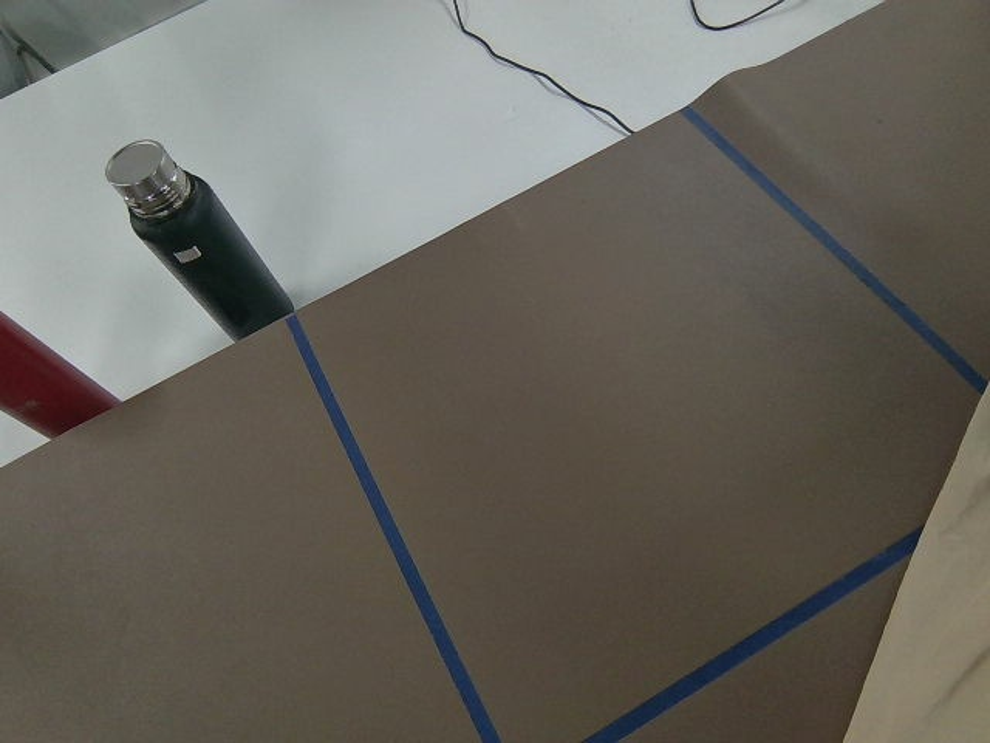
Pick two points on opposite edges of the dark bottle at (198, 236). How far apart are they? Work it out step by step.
Actual span: about 6.4 cm
Edges: (162, 262), (228, 215)
Apparent span = sqrt((228 - 162)^2 + (262 - 215)^2) = 81 px
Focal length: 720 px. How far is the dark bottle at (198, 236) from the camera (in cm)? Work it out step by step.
Depth = focal length * actual span / apparent span = 720 * 6.4 / 81 = 56.9 cm
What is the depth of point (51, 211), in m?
0.882
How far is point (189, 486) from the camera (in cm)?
54.9
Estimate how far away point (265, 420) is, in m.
0.567
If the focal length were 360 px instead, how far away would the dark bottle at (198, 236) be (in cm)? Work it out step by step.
Depth = focal length * actual span / apparent span = 360 * 6.4 / 81 = 28.4 cm
